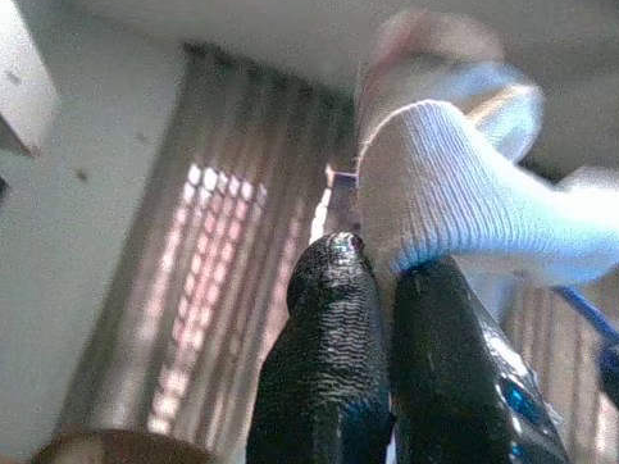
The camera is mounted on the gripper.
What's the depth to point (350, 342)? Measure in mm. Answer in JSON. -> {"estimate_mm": 64}
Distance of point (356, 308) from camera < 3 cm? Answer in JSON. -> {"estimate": false}
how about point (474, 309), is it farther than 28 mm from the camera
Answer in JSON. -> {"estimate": true}
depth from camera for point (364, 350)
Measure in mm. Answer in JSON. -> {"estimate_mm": 63}
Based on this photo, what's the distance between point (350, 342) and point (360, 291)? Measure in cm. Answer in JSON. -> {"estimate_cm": 0.9}
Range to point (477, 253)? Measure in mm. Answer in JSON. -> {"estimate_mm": 84}
